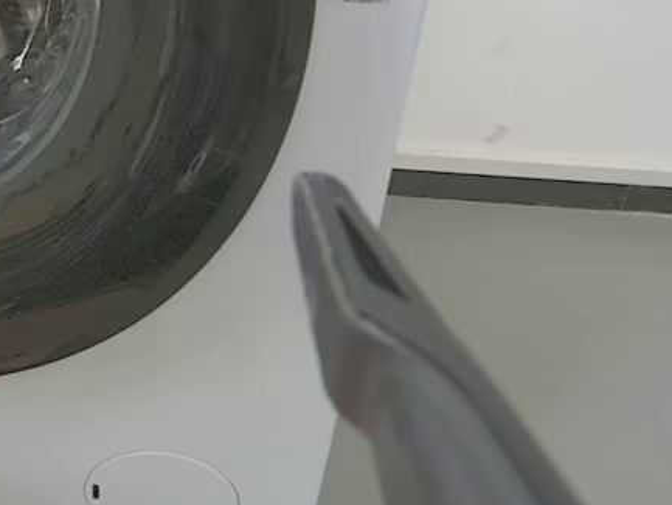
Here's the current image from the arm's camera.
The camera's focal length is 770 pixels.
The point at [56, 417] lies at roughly 54 centimetres from the camera.
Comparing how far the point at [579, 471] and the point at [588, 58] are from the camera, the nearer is the point at [579, 471].
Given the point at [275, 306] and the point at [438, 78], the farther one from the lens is the point at [438, 78].
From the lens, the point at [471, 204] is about 118 centimetres away.
